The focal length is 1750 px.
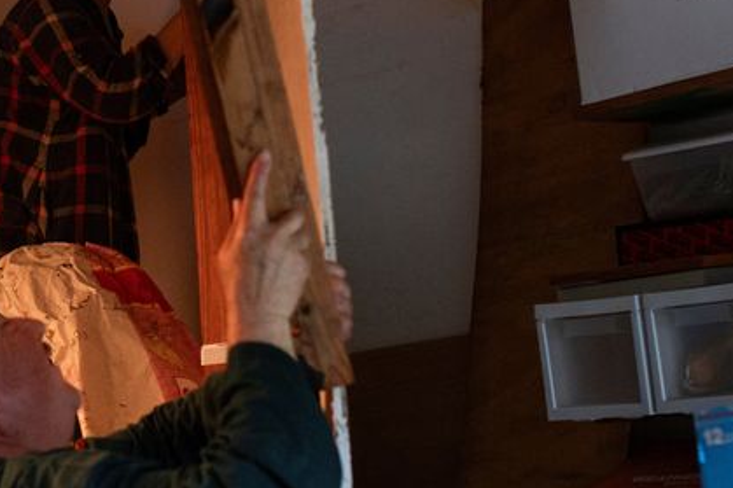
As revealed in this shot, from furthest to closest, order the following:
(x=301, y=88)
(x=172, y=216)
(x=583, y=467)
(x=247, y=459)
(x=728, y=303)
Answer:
1. (x=172, y=216)
2. (x=583, y=467)
3. (x=728, y=303)
4. (x=301, y=88)
5. (x=247, y=459)

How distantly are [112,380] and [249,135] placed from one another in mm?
1486

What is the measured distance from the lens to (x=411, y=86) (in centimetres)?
424

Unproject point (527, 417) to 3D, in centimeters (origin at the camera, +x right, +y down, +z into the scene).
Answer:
(35, 37, 381)

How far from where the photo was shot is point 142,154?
4884 mm

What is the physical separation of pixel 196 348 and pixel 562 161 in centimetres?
91

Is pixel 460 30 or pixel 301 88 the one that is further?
pixel 460 30

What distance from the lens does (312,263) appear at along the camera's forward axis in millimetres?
1994

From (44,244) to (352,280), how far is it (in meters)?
0.85

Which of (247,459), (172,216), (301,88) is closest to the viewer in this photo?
(247,459)

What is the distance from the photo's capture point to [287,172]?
78.1 inches

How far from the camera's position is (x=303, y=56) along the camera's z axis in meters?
2.43

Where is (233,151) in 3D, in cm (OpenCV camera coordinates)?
(-15, -10, 196)

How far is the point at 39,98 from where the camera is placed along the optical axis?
4.20 m

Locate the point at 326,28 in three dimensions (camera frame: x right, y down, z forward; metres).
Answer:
(-0.10, -0.54, 4.41)

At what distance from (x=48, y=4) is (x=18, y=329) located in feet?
6.22

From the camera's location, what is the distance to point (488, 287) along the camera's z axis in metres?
3.93

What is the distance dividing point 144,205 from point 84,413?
1.60 m

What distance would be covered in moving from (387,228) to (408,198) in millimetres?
96

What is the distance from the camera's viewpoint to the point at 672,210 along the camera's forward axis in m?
3.44

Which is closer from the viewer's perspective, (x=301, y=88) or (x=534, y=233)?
(x=301, y=88)

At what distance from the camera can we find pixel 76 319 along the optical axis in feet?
11.0

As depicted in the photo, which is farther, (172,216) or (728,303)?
(172,216)
